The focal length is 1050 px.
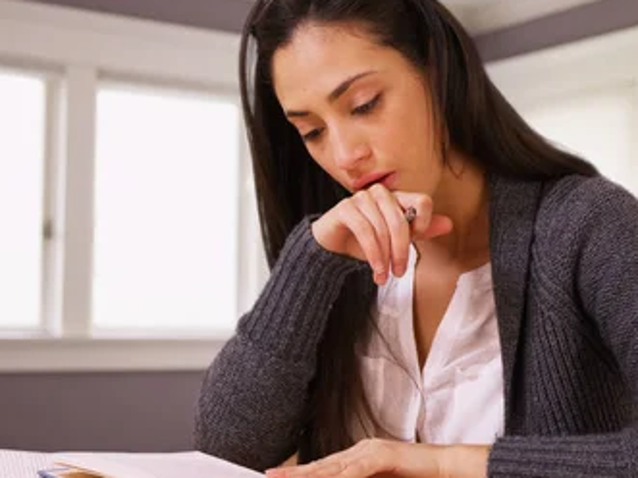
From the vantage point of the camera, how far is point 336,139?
136 centimetres

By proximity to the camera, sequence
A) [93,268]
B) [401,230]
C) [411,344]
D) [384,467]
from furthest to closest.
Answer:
[93,268] → [411,344] → [401,230] → [384,467]

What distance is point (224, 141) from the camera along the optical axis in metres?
4.52

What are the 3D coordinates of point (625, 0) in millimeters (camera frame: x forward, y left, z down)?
(4272, -1242, -965)

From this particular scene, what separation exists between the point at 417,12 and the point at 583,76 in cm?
318

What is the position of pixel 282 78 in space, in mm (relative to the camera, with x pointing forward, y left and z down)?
(1407, 49, -215)

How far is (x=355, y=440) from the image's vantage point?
4.64 ft

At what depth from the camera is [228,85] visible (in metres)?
4.45

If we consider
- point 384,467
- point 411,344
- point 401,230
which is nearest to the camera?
point 384,467

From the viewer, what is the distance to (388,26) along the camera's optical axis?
137 centimetres

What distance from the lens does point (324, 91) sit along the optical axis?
4.39 feet

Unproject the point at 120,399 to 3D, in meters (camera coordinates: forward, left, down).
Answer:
(4.11, 0.78, 0.63)

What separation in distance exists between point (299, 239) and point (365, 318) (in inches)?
7.8

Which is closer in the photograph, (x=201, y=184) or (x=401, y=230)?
(x=401, y=230)

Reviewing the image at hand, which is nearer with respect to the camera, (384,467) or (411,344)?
(384,467)

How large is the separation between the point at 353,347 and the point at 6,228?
284cm

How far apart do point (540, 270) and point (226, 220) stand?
10.8 feet

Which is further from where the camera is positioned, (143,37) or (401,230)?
(143,37)

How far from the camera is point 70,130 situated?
13.2 ft

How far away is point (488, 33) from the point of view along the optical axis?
4.94 metres

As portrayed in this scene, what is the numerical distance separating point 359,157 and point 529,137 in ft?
0.75

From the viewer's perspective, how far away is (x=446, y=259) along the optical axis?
1501 mm

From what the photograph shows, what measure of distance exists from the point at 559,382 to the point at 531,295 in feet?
0.37
